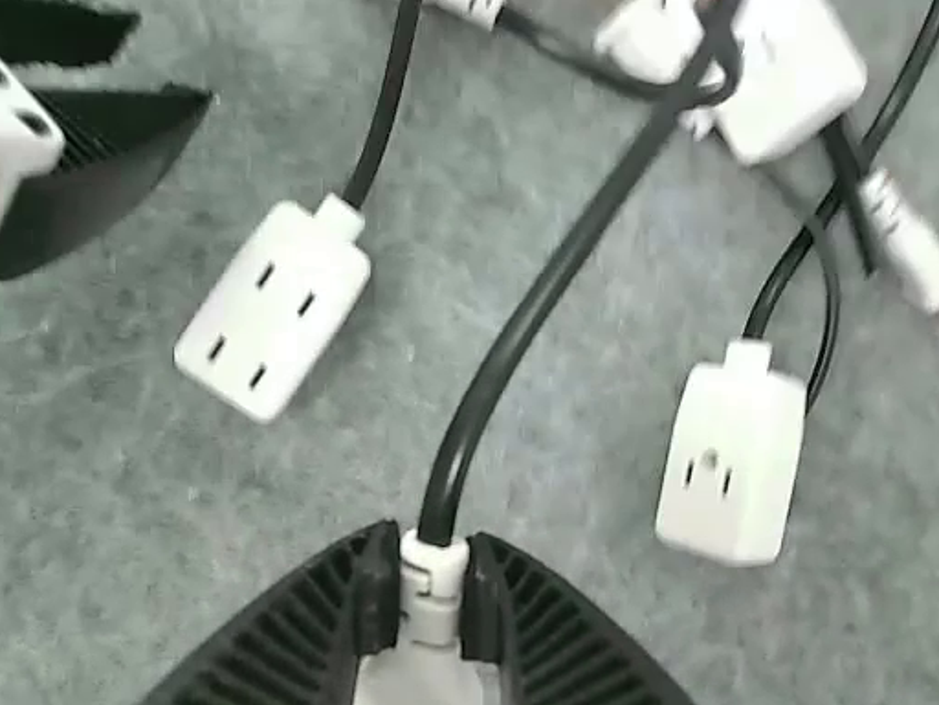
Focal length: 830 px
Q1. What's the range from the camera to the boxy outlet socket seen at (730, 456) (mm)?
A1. It's about 222 mm away.

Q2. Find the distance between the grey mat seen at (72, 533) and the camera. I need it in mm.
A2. Approximately 230 mm.

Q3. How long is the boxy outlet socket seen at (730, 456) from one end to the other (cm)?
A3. It's about 6.1 cm long.

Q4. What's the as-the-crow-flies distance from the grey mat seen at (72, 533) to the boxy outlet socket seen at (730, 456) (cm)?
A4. Somewhere around 18.0 cm.

